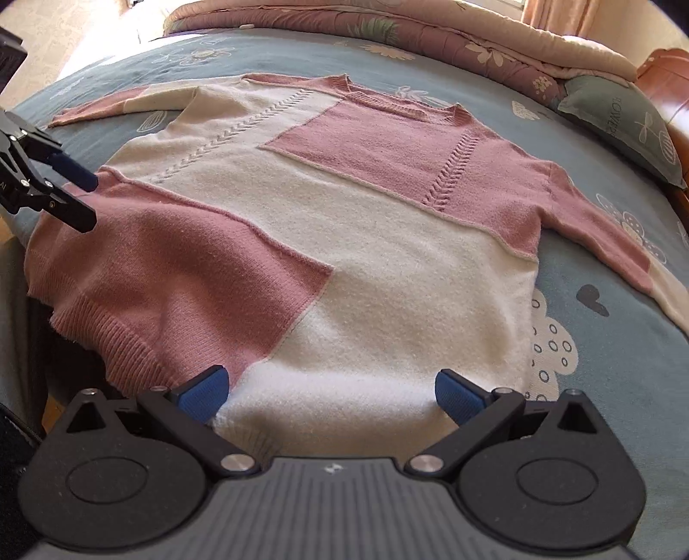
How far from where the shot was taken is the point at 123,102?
358 millimetres

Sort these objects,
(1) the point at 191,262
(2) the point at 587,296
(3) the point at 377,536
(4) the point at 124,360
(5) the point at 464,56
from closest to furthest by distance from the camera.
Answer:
(3) the point at 377,536 < (4) the point at 124,360 < (1) the point at 191,262 < (2) the point at 587,296 < (5) the point at 464,56

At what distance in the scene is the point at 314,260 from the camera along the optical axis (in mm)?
211

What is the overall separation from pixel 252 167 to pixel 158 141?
142 mm

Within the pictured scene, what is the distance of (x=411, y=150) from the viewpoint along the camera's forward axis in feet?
1.03

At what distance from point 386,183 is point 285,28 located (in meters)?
1.03

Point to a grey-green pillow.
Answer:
[620,129]

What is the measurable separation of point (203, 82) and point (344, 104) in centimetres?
24.8

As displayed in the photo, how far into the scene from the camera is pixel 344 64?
0.54 metres

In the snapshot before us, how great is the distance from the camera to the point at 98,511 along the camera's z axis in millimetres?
35

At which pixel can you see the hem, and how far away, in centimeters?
(344, 413), 14.0 centimeters

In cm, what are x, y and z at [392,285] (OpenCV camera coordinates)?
(3.8, -0.7, 20.4)

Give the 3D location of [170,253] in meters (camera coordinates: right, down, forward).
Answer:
(-0.110, -0.029, 0.196)

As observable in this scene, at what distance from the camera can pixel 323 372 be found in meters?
0.17

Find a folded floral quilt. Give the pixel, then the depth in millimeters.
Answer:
(431, 39), 690 millimeters

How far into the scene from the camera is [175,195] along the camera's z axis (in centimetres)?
23.8

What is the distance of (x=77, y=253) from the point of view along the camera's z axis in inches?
7.39

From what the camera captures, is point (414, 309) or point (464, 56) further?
point (464, 56)

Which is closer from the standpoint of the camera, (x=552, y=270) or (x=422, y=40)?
(x=552, y=270)

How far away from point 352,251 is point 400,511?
0.615 ft
